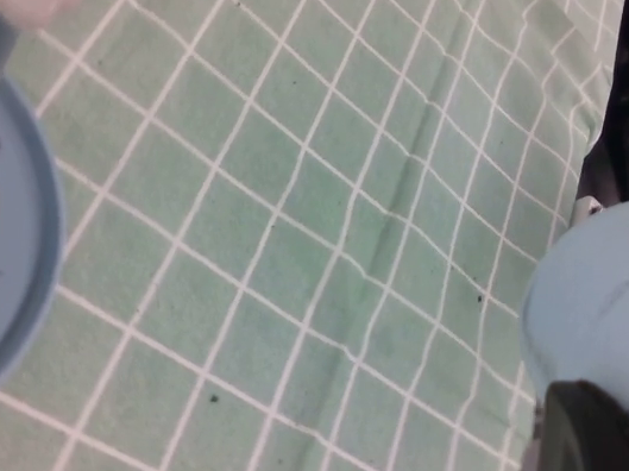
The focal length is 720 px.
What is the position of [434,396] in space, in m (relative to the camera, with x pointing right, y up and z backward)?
(0.068, -0.092, -0.407)

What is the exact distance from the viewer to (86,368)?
298mm

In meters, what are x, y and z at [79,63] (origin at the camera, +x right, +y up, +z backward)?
(-0.106, 0.078, -0.334)

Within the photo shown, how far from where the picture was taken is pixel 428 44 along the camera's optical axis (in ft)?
1.62

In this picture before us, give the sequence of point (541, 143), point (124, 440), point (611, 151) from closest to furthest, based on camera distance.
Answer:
1. point (124, 440)
2. point (541, 143)
3. point (611, 151)

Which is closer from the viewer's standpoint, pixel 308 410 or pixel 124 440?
pixel 124 440

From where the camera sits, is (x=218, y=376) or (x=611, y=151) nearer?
(x=218, y=376)

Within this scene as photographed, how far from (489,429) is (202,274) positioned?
0.666 feet

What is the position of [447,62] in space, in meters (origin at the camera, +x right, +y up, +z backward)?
(0.092, 0.119, -0.502)

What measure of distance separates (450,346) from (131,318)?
0.20 m

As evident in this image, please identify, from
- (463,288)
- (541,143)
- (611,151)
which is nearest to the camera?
(463,288)

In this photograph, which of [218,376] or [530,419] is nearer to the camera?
[218,376]

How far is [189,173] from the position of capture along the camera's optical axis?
1.158ft

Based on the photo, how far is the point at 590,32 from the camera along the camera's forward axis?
63.9 centimetres

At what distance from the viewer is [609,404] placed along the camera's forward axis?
0.10 meters

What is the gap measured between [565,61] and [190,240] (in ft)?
1.29

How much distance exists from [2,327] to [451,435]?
0.25m

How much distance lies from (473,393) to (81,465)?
23.4 centimetres

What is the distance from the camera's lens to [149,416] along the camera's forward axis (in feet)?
1.01

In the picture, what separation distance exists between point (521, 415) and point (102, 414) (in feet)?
0.87

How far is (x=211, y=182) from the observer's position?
0.36 m

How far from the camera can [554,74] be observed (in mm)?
581

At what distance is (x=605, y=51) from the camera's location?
646 millimetres
